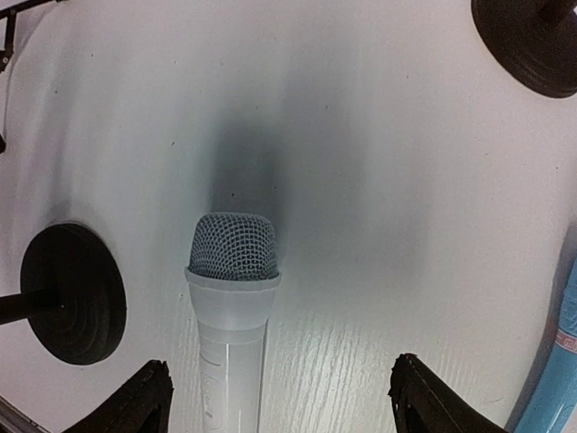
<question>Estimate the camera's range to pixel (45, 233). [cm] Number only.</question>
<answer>19.1</answer>
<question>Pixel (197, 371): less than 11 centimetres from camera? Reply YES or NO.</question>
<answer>NO</answer>
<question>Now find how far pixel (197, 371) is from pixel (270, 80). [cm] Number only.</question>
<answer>19.5</answer>
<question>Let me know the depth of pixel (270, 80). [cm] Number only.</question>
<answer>18.8</answer>
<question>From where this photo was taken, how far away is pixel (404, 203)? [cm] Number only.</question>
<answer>17.6</answer>
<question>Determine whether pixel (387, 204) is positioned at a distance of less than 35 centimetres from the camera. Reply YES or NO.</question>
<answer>YES</answer>
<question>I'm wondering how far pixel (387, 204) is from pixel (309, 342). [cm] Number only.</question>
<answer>9.4</answer>
